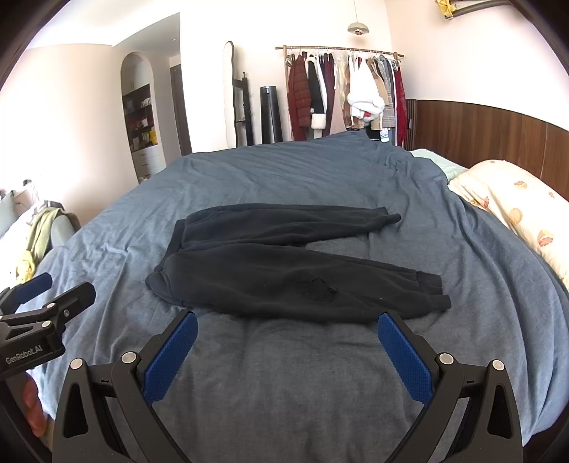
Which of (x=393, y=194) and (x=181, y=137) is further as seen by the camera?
(x=181, y=137)

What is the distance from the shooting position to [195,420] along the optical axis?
0.529ft

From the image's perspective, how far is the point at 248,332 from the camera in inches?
10.96

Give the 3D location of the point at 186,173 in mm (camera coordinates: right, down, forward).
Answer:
(-557, -392, 1070)

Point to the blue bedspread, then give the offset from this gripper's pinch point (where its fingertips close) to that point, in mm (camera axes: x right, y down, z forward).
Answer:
[302,374], offset (15, 109, 89)

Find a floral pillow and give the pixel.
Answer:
(516, 214)

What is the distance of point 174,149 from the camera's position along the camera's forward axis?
3101mm

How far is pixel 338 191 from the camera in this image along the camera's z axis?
687 millimetres

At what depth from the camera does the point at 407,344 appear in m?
0.074

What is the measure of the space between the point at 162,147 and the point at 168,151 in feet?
0.457

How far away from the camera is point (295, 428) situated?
16.1cm

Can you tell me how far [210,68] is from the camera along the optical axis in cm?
145.4

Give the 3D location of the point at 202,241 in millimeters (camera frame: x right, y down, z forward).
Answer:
(-189, -9, 463)

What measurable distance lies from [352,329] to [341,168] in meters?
0.779

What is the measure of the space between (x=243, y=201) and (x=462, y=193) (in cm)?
73.4

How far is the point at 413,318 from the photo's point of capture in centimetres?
26.4

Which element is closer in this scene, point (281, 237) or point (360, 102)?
point (281, 237)

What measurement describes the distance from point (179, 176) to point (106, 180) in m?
1.554

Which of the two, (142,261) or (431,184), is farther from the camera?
(431,184)
